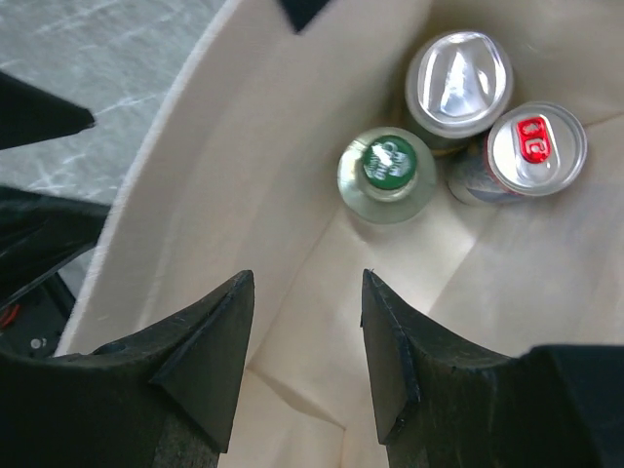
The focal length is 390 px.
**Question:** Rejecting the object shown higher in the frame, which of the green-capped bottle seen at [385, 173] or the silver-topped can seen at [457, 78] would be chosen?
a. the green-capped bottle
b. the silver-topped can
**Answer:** a

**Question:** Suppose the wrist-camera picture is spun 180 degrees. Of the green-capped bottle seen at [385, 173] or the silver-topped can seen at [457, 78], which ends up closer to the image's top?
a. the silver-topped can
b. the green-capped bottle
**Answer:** b

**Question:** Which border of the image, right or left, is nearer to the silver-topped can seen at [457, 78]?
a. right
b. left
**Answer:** a

